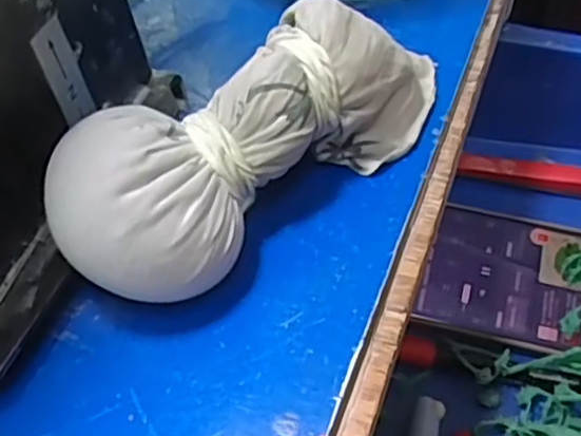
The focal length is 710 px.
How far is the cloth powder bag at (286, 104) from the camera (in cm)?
23.5
